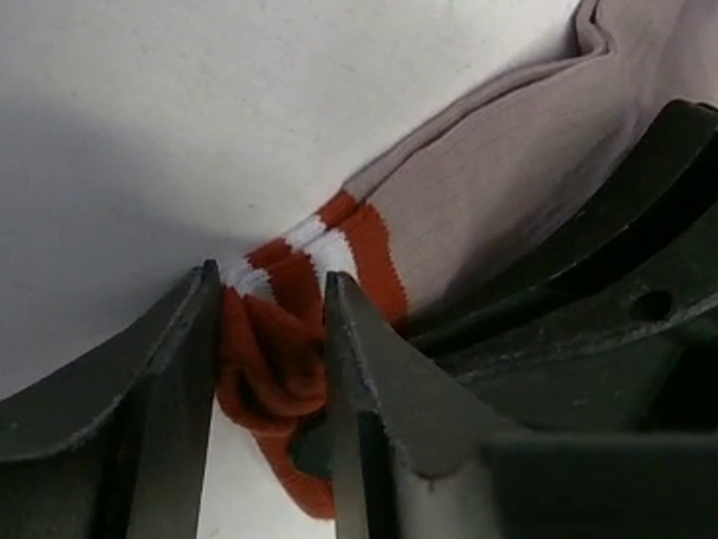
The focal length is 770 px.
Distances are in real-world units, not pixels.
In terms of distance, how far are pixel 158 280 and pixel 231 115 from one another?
34 mm

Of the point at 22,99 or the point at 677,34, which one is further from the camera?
the point at 677,34

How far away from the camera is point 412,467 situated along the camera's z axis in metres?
0.06

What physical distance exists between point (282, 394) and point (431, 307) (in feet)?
0.18

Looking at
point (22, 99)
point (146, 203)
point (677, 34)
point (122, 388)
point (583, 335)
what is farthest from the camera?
point (677, 34)

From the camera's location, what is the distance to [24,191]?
118 mm

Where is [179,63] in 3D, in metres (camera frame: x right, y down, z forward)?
(-0.030, -0.035, 0.127)

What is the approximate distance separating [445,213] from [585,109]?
0.05 m

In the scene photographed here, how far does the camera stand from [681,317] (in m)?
0.16

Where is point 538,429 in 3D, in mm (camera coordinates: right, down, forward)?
(39, 34, 174)

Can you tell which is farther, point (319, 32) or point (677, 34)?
point (677, 34)

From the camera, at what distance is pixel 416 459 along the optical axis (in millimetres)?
63

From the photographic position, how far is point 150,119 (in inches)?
5.02

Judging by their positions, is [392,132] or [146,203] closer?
[146,203]

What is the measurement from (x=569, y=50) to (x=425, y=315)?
7.9cm

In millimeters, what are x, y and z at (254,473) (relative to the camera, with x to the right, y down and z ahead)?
(-25, 49, 190)

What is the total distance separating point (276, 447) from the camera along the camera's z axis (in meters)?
0.17

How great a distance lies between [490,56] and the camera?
0.591ft

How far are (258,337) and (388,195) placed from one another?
44mm

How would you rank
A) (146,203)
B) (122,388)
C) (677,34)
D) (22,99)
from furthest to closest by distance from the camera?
(677,34) > (146,203) > (22,99) > (122,388)

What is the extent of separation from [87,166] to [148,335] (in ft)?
0.11

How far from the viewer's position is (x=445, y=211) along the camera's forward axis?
0.630ft

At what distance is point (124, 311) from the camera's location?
0.467 feet
